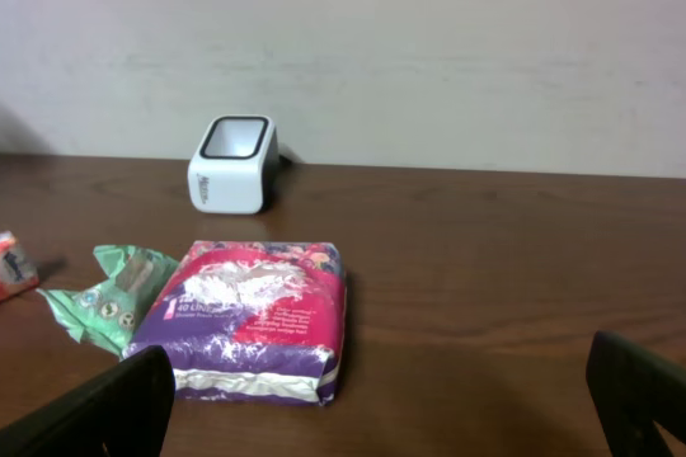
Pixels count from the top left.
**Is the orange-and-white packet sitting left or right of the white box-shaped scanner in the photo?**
left

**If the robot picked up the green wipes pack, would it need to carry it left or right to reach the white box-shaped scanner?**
right

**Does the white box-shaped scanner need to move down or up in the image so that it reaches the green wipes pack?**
down

